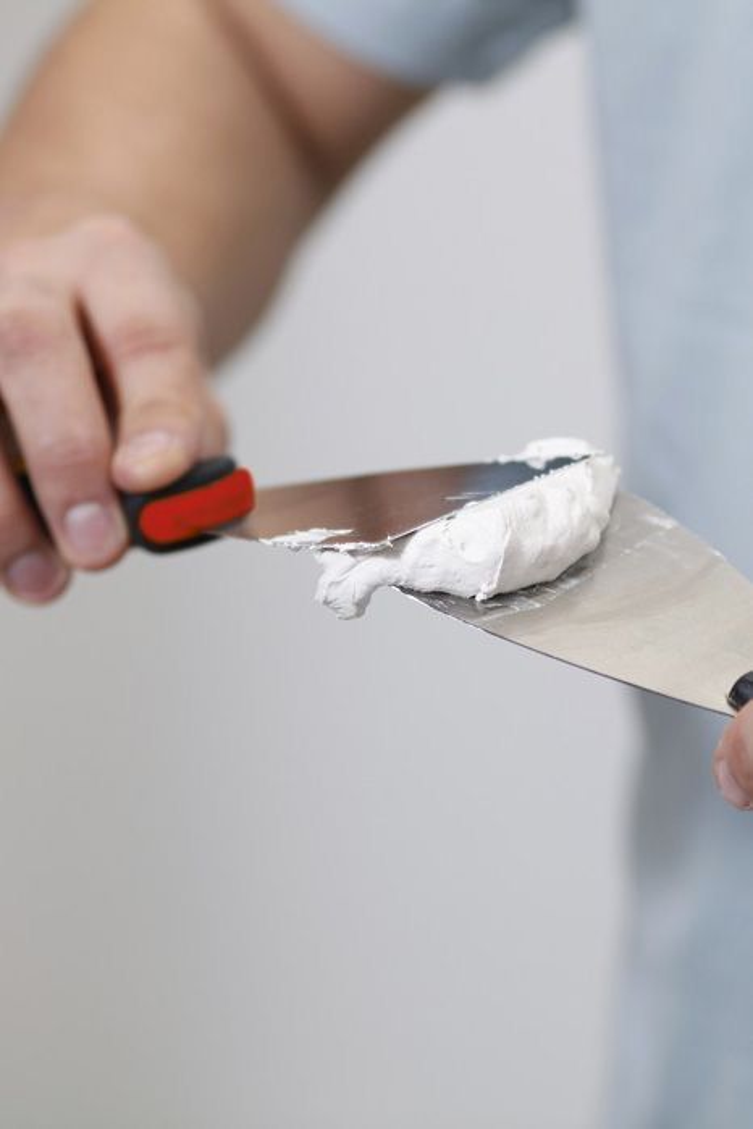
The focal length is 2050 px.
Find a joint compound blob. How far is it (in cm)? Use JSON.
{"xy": [488, 537], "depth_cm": 48.1}
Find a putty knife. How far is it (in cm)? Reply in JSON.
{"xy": [314, 503], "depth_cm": 52.9}
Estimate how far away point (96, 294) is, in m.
0.584
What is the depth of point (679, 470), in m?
0.569
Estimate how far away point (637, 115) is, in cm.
59.2
